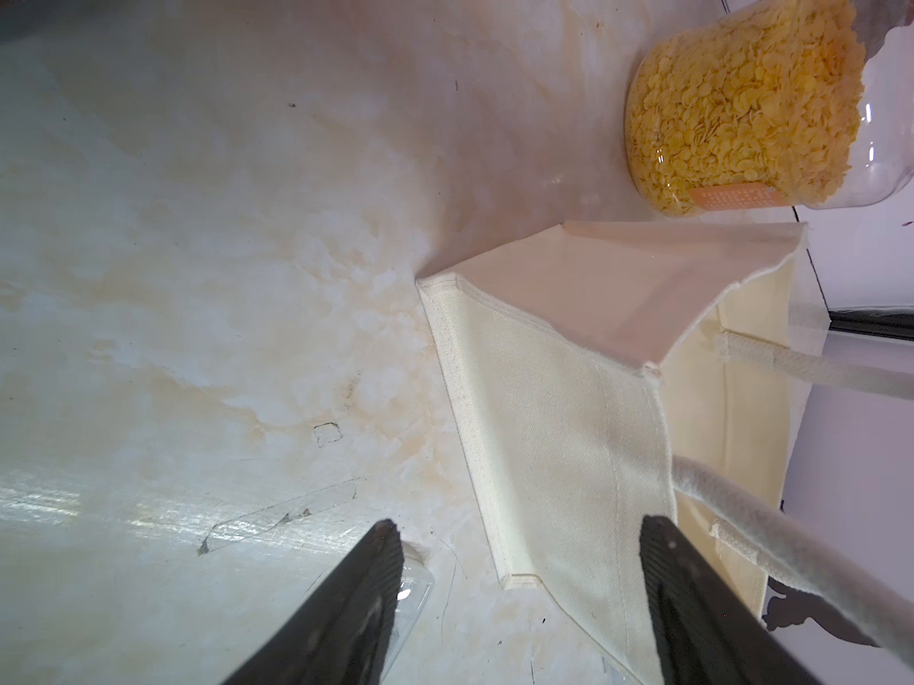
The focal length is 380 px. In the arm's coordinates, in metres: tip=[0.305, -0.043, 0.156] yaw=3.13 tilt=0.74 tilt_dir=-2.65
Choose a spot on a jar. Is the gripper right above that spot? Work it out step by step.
Jar: pixel (753, 107)
Going straight down, the gripper lands at: (349, 401)
Gap right in the picture ≈ 0.222 m
Gap up in the picture ≈ 0.158 m
Picture right, in the arm's axes = (cos(yaw), sin(yaw)) = (cos(3.13), sin(3.13)) = (-1.000, 0.012)
Picture up, in the arm's axes = (-sin(yaw), cos(yaw)) = (-0.012, -1.000)
Move = gap right · picture right + gap up · picture up = 0.222 · (-1.000, 0.012) + 0.158 · (-0.012, -1.000) = (-0.224, -0.155) m
Goal = tip + move = (0.305, -0.043) + (-0.224, -0.155) = (0.081, -0.198) m
Distance to move = √((-0.224)² + (-0.155)²) = 0.272 m
Lined up (within 0.02 m)? 0.272 ≥ 0.02, so no
